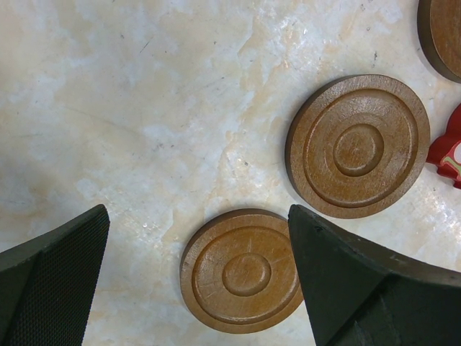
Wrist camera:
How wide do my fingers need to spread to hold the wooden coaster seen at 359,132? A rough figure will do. 11 cm.
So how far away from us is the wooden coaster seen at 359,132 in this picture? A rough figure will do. 23 cm.
